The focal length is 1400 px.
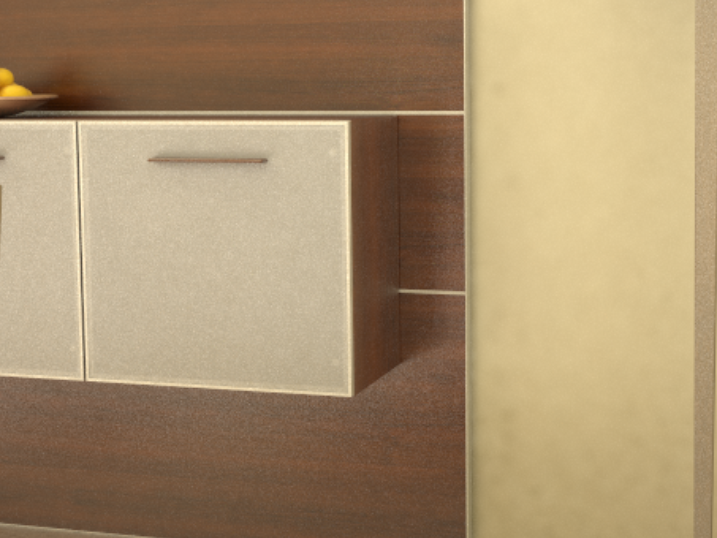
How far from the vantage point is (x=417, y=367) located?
10.5 feet

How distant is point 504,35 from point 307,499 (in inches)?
46.3

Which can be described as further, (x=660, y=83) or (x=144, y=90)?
(x=144, y=90)

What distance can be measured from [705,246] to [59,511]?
5.86 feet

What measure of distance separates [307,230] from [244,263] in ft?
0.52

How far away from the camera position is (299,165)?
2867 mm

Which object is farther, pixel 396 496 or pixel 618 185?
pixel 396 496

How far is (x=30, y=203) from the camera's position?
10.1 feet

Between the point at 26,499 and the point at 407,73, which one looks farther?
the point at 26,499

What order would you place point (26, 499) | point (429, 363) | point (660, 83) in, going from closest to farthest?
point (660, 83) → point (429, 363) → point (26, 499)

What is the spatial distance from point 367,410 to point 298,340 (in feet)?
1.36

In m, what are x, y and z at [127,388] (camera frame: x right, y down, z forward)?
(-0.56, 0.29, 3.46)

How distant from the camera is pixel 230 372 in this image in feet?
9.78

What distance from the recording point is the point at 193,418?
11.2 feet

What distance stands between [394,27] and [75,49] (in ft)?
2.64

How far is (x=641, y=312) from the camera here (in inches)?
121

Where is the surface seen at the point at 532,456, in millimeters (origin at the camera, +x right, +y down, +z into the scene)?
(396, 425, 3196)

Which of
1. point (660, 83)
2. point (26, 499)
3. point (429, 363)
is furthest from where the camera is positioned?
point (26, 499)

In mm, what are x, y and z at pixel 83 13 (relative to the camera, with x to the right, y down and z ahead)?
(-658, -612, 3357)

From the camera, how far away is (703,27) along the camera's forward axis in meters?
2.62

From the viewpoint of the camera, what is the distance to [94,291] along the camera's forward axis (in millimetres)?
3058

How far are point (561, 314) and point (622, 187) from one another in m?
0.32

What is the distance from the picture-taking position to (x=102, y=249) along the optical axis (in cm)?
304
